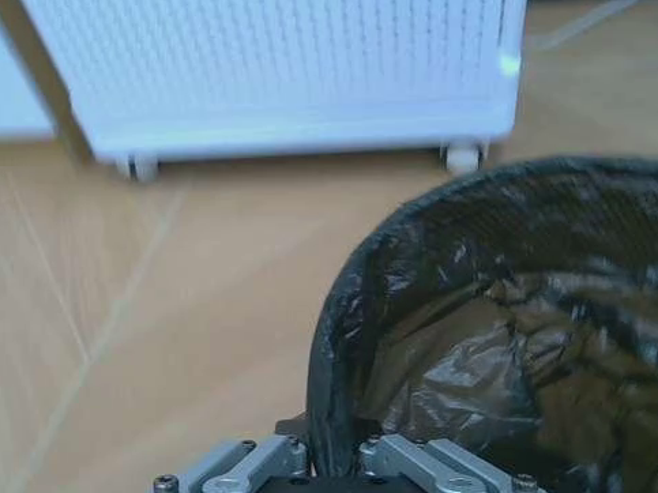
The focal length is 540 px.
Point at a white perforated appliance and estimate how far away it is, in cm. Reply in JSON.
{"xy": [180, 64], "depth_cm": 62.3}
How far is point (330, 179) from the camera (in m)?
0.701
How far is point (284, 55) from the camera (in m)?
0.591
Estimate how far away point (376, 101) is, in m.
0.612
